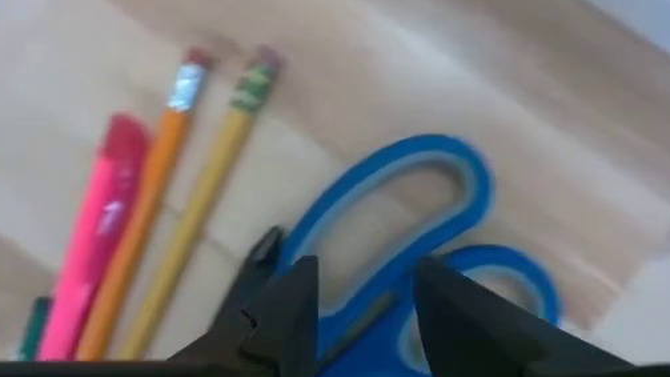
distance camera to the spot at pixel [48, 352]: 13.8 cm
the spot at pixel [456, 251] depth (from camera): 12.7 cm
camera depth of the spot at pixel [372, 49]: 13.3 cm
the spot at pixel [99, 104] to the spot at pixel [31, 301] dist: 7.3 cm
